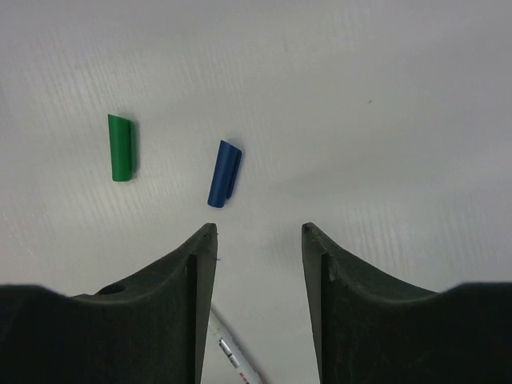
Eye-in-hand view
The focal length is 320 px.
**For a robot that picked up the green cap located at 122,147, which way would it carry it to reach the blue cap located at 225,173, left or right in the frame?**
right

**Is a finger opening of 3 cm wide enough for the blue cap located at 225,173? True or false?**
True.

